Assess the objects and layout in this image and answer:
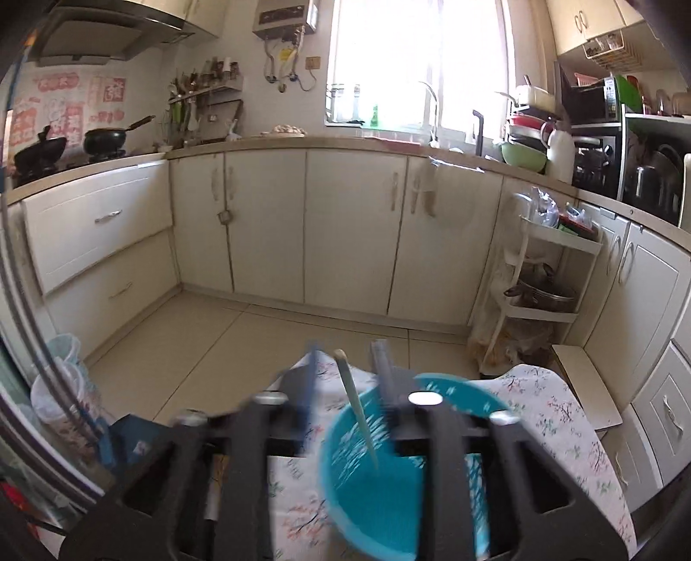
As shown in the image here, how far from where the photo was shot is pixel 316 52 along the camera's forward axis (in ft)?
3.65

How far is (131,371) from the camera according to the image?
0.76 metres

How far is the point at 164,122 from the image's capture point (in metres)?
1.24

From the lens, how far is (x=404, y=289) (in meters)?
1.07

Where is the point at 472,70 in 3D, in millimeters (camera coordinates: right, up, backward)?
(748, 1223, -1048)

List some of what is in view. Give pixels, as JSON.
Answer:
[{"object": "basket", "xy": [388, 483]}, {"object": "pale chopstick", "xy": [356, 410]}]

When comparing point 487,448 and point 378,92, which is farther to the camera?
point 378,92

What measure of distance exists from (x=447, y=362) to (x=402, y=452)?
1042 mm

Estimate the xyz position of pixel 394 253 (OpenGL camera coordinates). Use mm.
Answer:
(195, 105, -1011)

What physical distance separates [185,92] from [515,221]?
6.344 ft

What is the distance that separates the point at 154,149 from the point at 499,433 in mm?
1979

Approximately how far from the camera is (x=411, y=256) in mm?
1003

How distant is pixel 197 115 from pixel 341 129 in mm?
912

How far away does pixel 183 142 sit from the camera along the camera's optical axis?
4.181 feet

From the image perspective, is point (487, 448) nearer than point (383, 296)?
Yes

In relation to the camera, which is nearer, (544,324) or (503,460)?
(503,460)

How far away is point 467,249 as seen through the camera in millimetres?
942

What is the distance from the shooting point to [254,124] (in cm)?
134.4
